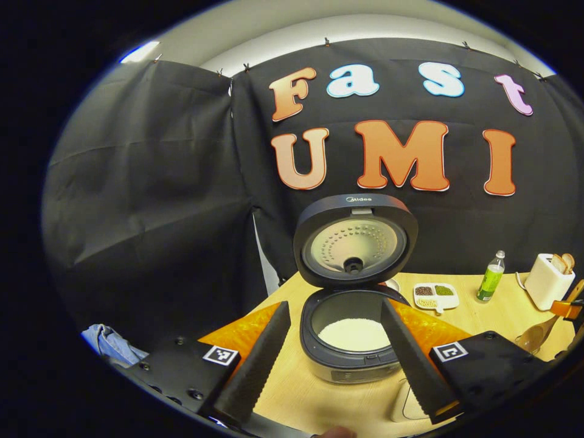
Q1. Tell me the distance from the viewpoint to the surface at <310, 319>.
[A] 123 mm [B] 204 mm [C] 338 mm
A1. C

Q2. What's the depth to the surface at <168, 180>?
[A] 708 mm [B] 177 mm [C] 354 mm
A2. A

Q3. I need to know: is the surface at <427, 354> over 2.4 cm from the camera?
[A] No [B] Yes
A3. B

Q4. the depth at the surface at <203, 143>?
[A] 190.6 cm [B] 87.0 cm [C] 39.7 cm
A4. B

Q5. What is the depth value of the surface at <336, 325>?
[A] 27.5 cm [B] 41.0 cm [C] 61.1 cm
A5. B

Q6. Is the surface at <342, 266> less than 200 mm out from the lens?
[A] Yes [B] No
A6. B

